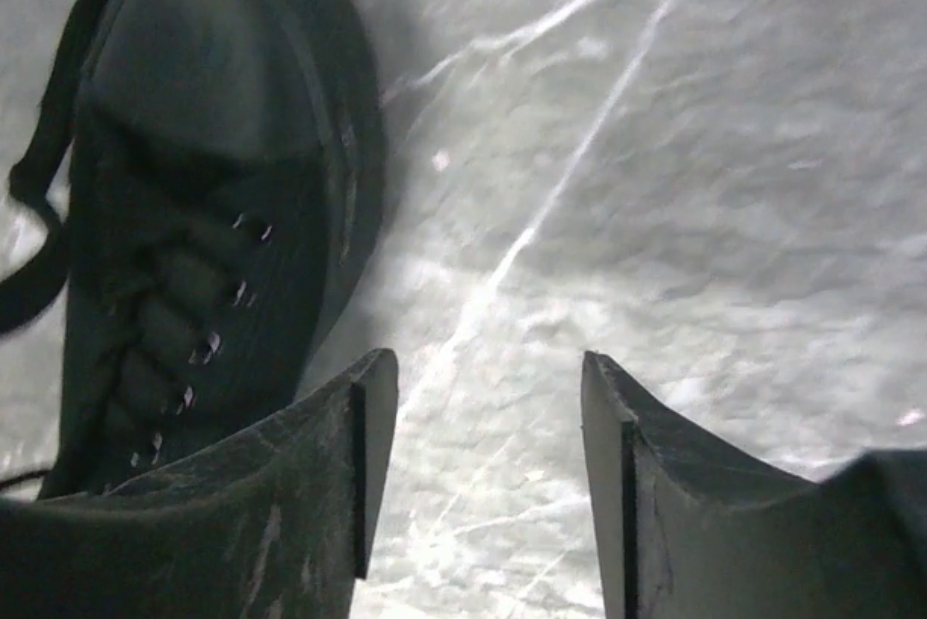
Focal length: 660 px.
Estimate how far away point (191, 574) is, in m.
0.062
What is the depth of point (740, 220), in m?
0.188
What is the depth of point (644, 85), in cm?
18.1
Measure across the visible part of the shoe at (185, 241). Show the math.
True span: about 9.8 cm
Opposite edges: (25, 150), (333, 325)
Apparent span = sqrt((333 - 25)^2 + (325 - 150)^2) = 354 px
